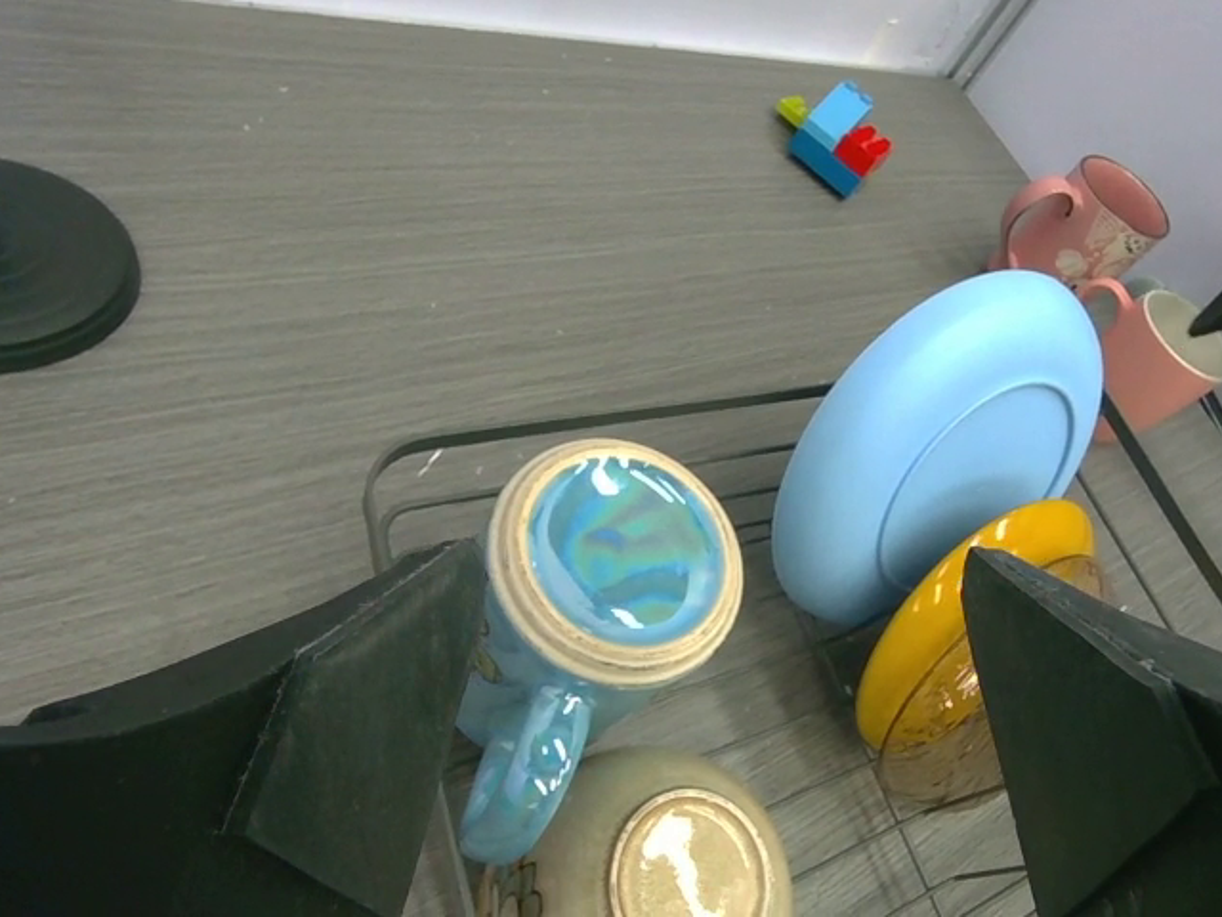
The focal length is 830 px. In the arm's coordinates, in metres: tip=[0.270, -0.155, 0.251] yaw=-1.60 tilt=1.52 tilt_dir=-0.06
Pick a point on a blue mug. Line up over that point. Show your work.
Blue mug: pixel (613, 553)
Where the gripper would land: (551, 752)
Error right in the image ~ 0.007 m
Error up in the image ~ 0.055 m
Image right, in the arm's axes = (cos(yaw), sin(yaw)) = (cos(-1.60), sin(-1.60)) = (-0.029, -1.000)
Image up, in the arm's axes = (-sin(yaw), cos(yaw)) = (1.000, -0.029)
Move = error right * image right + error up * image up = 0.007 * (-0.029, -1.000) + 0.055 * (1.000, -0.029) = (0.055, -0.009) m
Target = tip + move = (0.270, -0.155) + (0.055, -0.009) = (0.325, -0.164) m
Length of the move = sqrt(0.055**2 + (-0.009)**2) = 0.056 m
Lined up before the move (within 0.02 m)? 0.056 >= 0.02, so no
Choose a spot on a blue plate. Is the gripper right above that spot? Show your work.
Blue plate: pixel (946, 438)
Where the gripper would land: (551, 752)
Error right in the image ~ 0.144 m
Error up in the image ~ 0.141 m
Image right, in the arm's axes = (cos(yaw), sin(yaw)) = (cos(-1.60), sin(-1.60)) = (-0.029, -1.000)
Image up, in the arm's axes = (-sin(yaw), cos(yaw)) = (1.000, -0.029)
Move = error right * image right + error up * image up = 0.144 * (-0.029, -1.000) + 0.141 * (1.000, -0.029) = (0.137, -0.148) m
Target = tip + move = (0.270, -0.155) + (0.137, -0.148) = (0.407, -0.303) m
Length of the move = sqrt(0.137**2 + (-0.148)**2) = 0.202 m
Lined up (within 0.02 m)? 0.202 >= 0.02, so no
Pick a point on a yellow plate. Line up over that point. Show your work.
Yellow plate: pixel (1041, 533)
Where the gripper would land: (551, 752)
Error right in the image ~ 0.198 m
Error up in the image ~ 0.113 m
Image right, in the arm's axes = (cos(yaw), sin(yaw)) = (cos(-1.60), sin(-1.60)) = (-0.029, -1.000)
Image up, in the arm's axes = (-sin(yaw), cos(yaw)) = (1.000, -0.029)
Move = error right * image right + error up * image up = 0.198 * (-0.029, -1.000) + 0.113 * (1.000, -0.029) = (0.107, -0.201) m
Target = tip + move = (0.270, -0.155) + (0.107, -0.201) = (0.377, -0.356) m
Length of the move = sqrt(0.107**2 + (-0.201)**2) = 0.228 m
Lined up before the move (within 0.02 m)? 0.228 >= 0.02, so no
